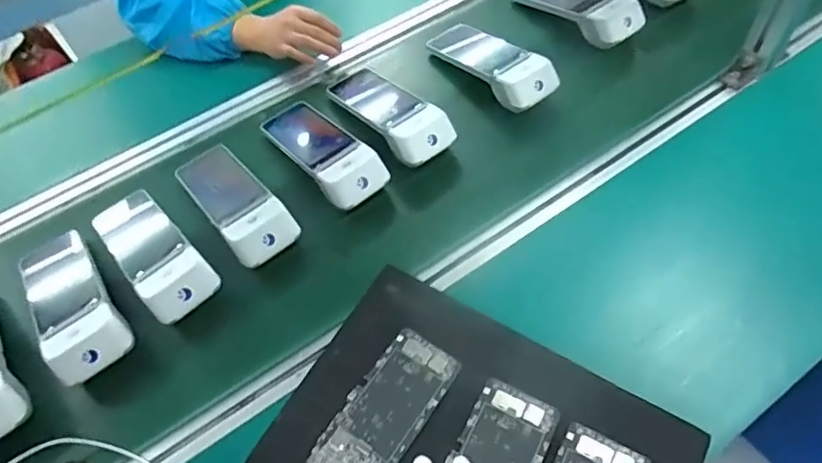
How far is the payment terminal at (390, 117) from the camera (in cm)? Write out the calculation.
Opposite edges: (352, 74), (440, 153)
True span ≈ 17.7 cm
Span in the image = √((440 - 352)² + (153 - 74)²) = 118 px
Focal length ≈ 540 px
Depth = focal length × true span / span in the image = 540 × 17.7 / 118 = 81.0 cm
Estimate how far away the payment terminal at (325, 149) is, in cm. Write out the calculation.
Opposite edges: (285, 109), (370, 197)
True span ≈ 16.8 cm
Span in the image = √((370 - 285)² + (197 - 109)²) = 122 px
Depth = focal length × true span / span in the image = 540 × 16.8 / 122 = 74.4 cm
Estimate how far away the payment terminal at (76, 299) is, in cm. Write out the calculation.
Opposite edges: (36, 248), (102, 370)
True span ≈ 16.7 cm
Span in the image = √((102 - 36)² + (370 - 248)²) = 139 px
Depth = focal length × true span / span in the image = 540 × 16.7 / 139 = 64.9 cm
